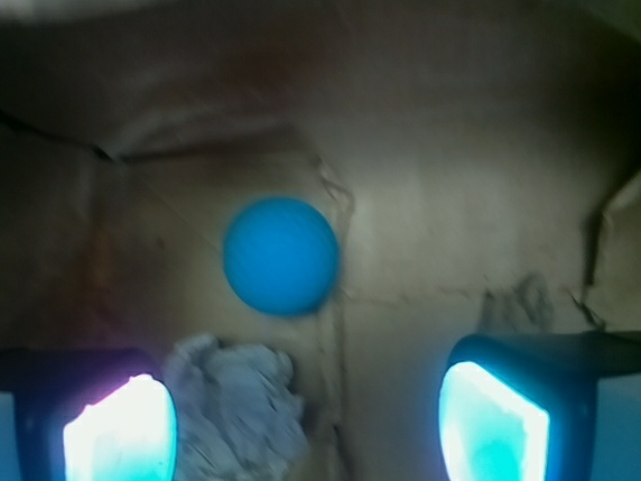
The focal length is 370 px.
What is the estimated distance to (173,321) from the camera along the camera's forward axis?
0.501ft

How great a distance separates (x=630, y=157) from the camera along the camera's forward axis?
0.486 feet

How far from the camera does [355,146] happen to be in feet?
0.497

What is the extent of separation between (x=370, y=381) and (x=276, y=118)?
0.113m

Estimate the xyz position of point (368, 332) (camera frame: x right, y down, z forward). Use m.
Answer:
(0.020, 0.038, 0.153)

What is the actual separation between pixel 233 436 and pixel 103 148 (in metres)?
0.121

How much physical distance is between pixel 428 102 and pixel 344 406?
127 mm

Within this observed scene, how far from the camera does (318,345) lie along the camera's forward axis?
15.1cm

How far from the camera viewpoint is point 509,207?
0.495 ft

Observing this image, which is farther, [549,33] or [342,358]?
[342,358]

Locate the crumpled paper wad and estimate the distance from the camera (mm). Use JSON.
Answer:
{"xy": [237, 416], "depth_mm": 113}

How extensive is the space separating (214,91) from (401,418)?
0.148 metres

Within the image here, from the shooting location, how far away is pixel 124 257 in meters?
0.153

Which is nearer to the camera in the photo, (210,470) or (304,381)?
(210,470)

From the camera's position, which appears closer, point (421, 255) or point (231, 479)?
point (231, 479)

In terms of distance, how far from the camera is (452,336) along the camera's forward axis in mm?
152

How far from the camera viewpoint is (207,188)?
15.3 cm

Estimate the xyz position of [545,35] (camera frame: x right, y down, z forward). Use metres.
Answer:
(0.076, -0.068, 0.121)

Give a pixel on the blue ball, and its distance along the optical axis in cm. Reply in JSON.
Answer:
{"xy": [281, 256], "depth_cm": 12.2}
